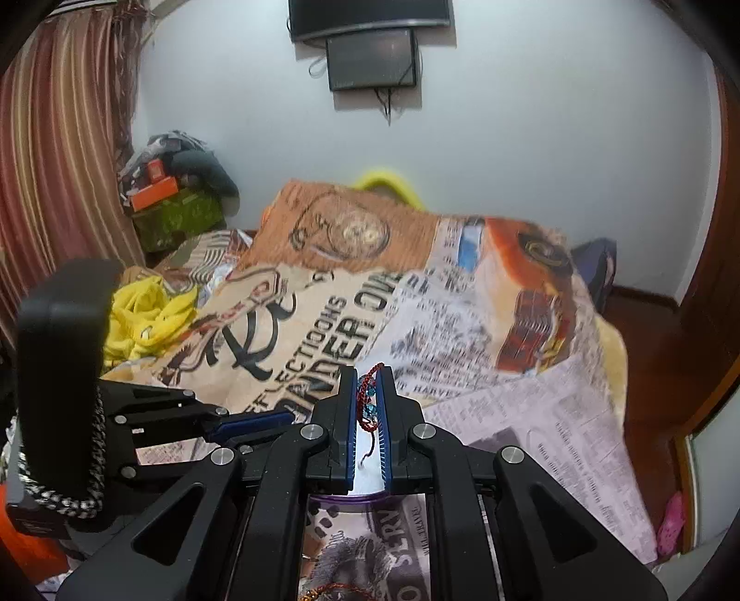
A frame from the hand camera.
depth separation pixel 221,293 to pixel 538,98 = 26.4 cm
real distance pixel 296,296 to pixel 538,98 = 133.0 cm
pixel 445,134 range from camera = 108.0 cm
